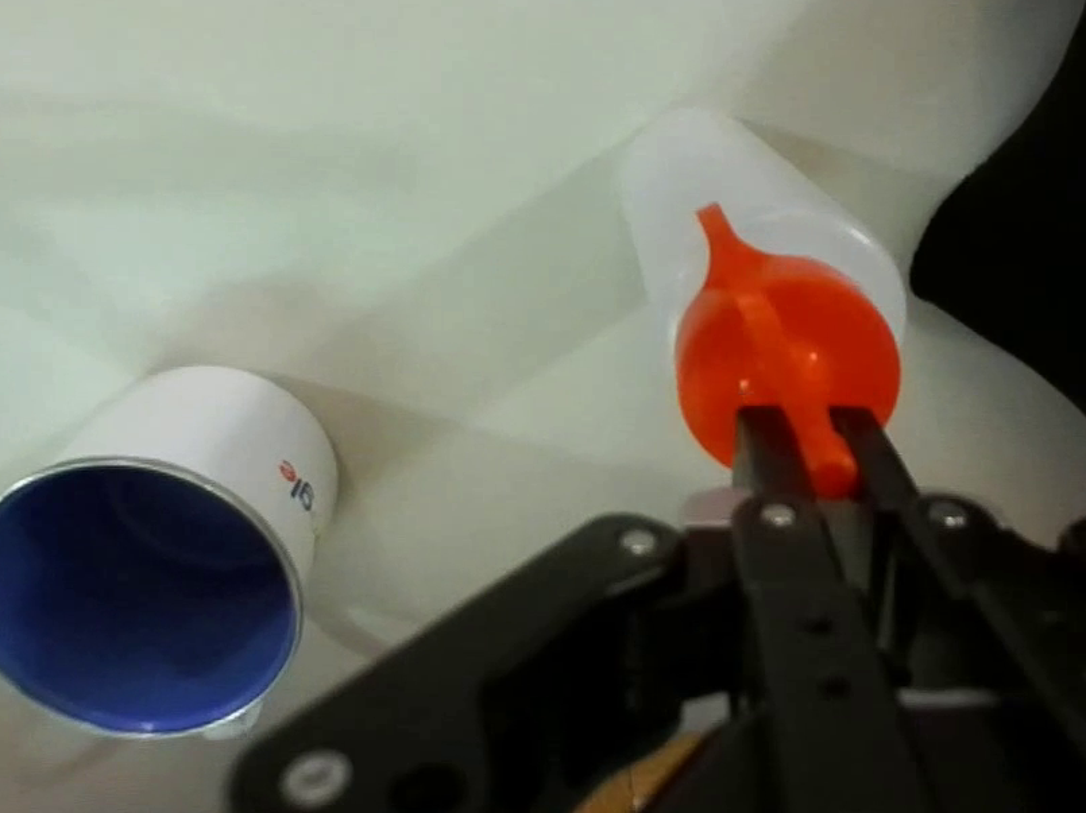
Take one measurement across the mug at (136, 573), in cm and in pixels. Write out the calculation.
True size ≈ 12.1 cm
Opposite edges: (97, 732), (189, 366)
Size in the image = sqrt((189 - 97)^2 + (732 - 366)^2) = 377 px
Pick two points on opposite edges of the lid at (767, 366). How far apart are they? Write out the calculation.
True size ≈ 4.1 cm
Opposite edges: (720, 460), (820, 263)
Size in the image = sqrt((820 - 720)^2 + (460 - 263)^2) = 221 px
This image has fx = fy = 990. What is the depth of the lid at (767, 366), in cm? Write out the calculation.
Distance from the camera = focal length * true size / size in the image = 990 * 4.1 / 221 = 18.4 cm
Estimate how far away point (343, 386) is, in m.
0.37
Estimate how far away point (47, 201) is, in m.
0.34
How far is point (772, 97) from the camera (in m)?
0.34
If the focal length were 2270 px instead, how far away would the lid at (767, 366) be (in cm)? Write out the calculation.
Distance from the camera = focal length * true size / size in the image = 2270 * 4.1 / 221 = 42.1 cm
